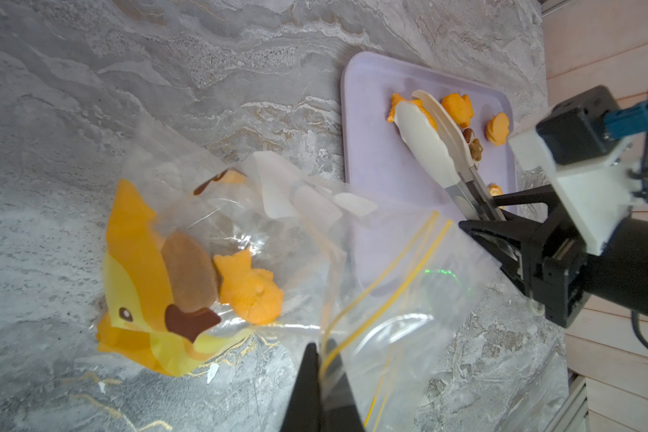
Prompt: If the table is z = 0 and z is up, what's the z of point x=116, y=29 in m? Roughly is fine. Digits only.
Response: 0.00

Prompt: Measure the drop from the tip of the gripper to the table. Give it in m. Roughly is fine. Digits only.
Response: 0.12

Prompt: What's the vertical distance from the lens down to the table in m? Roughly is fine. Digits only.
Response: 0.20

